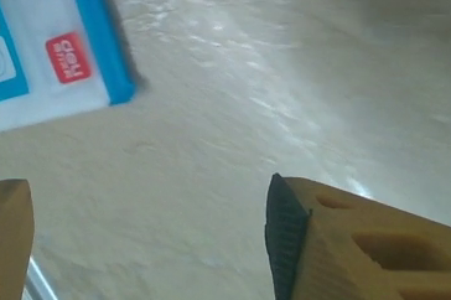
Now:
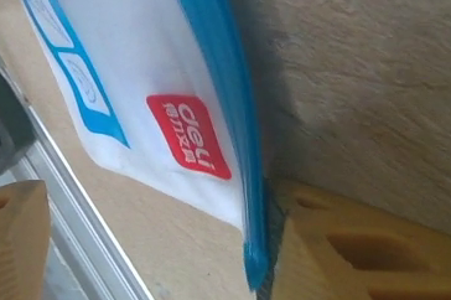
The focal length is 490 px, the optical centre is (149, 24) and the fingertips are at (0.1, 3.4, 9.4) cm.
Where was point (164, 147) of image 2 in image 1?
[52, 76]
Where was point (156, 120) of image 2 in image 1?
[49, 58]
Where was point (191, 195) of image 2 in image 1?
[66, 106]
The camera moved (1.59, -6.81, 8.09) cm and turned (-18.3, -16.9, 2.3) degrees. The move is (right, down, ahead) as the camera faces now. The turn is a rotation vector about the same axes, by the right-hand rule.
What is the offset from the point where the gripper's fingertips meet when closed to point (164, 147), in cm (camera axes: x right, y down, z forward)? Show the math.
Match in image 1: (52, 76)
Lens distortion: small
Corrected for the turn = (52, 76) rotated by (18.3, 16.9, -2.3) degrees = (198, -82)
Disparity in y = -82 - 147 = -229 px
Pixels from centre = -82 - 24 = -106 px
Depth = (focal length * move down - pixels from centre * move ahead) / disparity = (490 * (-6.81) - (-106) * 8.09) / (-229) = (-3336.9 - (-857.54)) / (-229) = -2479.36 / (-229) = 10.8 cm
Right of the camera = (x - centre x) * depth / focal length = (164 - 149) * 10.8 / 490 = 0.3 cm
Down from the camera = (y - centre y) * depth / focal length = (147 - 24) * 10.8 / 490 = 2.7 cm
From the fingertips = (right, down, depth) - fingertips = (0.3, 2.7, 10.8) - (0.1, 3.4, 9.4) = (0.2, -0.7, 1.4) cm
Between the fingers? no
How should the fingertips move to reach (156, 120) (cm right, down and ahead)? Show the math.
Match in image 1: (49, 58)
Lens distortion: small
Corrected for the turn = (49, 58) rotated by (18.3, 16.9, -2.3) degrees = (194, -100)
Disparity in y = -100 - 120 = -220 px
Pixels from centre = -100 - 24 = -124 px
Depth = (focal length * move down - pixels from centre * move ahead) / disparity = (490 * (-6.81) - (-124) * 8.09) / (-220) = (-3336.9 - (-1003.16)) / (-220) = -2333.74 / (-220) = 10.6 cm
Right of the camera = (x - centre x) * depth / focal length = (156 - 149) * 10.6 / 490 = 0.2 cm
Down from the camera = (y - centre y) * depth / focal length = (120 - 24) * 10.6 / 490 = 2.1 cm
From the fingertips = (right, down, depth) - fingertips = (0.2, 2.1, 10.6) - (0.1, 3.4, 9.4) = (0.1, -1.3, 1.2) cm
Between the fingers? no
